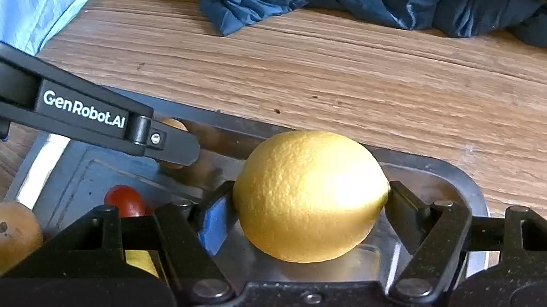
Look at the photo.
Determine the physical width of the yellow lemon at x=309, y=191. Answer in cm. I'd estimate 5.2 centimeters.
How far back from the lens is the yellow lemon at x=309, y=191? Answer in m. 0.114 meters.
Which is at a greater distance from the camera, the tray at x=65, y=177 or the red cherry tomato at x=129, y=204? The tray is further.
